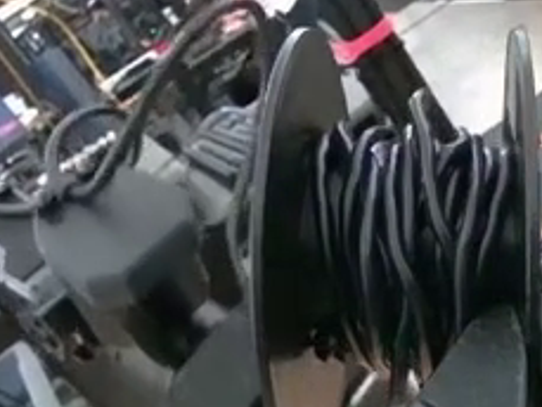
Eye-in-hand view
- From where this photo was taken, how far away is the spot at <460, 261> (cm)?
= 11.5
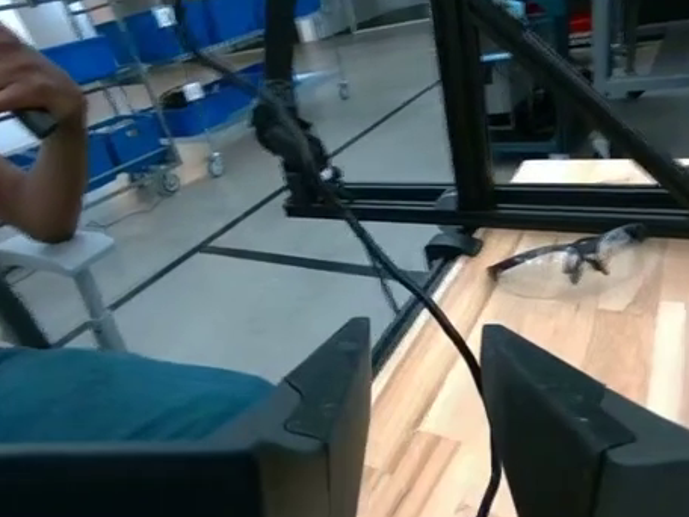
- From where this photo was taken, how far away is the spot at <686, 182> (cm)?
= 39.6
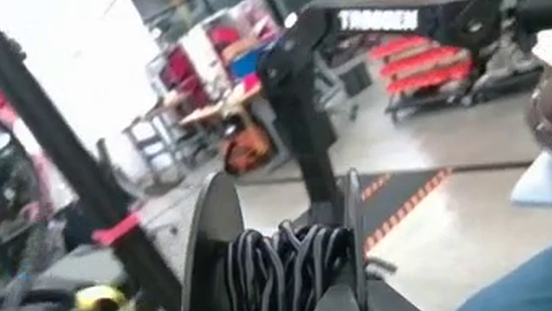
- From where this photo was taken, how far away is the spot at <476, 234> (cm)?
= 222.0
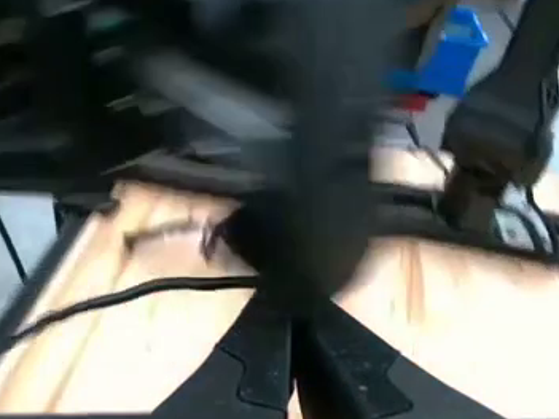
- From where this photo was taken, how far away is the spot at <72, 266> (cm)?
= 42.2
